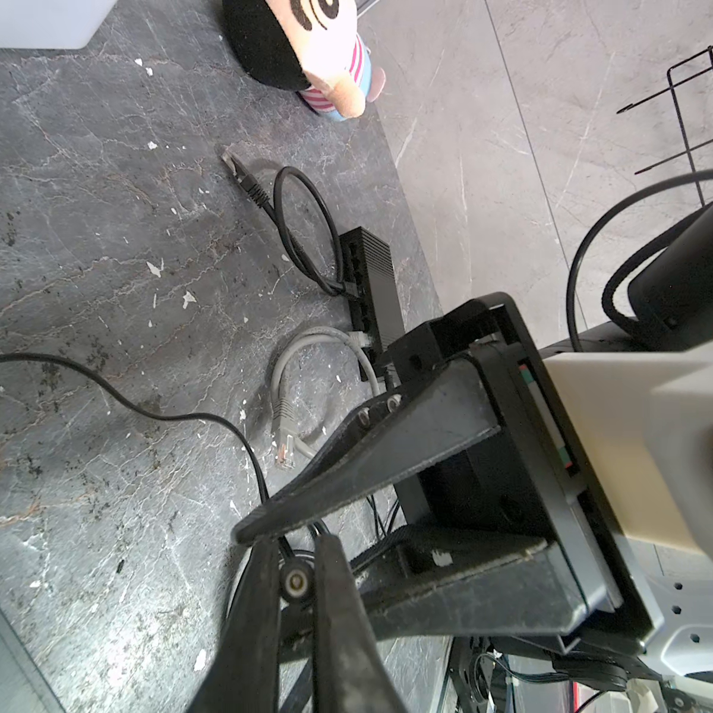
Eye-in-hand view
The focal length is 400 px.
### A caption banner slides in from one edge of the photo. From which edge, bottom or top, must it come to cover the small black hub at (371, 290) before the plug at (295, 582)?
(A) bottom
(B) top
B

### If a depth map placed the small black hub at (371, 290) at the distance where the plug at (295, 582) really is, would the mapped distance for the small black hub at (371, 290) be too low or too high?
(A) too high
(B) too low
B

